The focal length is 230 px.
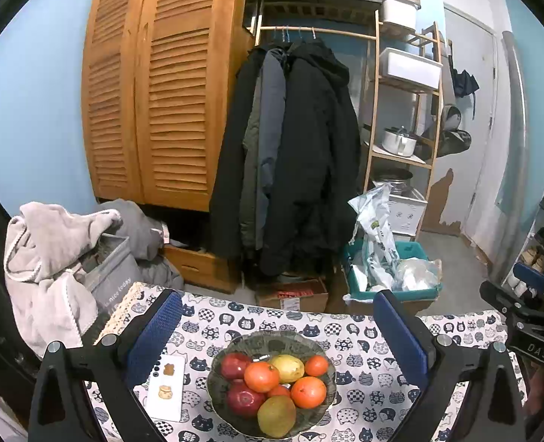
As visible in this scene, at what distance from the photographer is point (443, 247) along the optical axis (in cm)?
145.6

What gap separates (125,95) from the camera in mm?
654

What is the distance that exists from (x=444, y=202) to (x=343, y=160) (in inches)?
58.59

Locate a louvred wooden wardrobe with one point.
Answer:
[157,94]

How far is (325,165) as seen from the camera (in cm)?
64.6

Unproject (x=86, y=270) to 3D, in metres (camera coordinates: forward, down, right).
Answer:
(0.508, 0.143, -0.553)

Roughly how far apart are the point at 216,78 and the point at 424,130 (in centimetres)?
97.5

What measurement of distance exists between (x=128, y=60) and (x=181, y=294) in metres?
0.858

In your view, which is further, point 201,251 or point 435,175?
point 435,175

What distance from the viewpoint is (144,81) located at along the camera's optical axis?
62.6cm

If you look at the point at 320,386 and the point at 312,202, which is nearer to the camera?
the point at 320,386

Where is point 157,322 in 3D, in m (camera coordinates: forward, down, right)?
(0.084, 0.044, -0.050)

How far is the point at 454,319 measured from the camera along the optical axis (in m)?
0.458

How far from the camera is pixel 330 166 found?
66.3 centimetres

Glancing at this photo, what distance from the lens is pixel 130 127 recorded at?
71.6 centimetres

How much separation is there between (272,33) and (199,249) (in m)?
0.984

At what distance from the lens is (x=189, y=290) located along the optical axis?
3.394 ft

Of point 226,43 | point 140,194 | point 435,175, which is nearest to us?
point 226,43
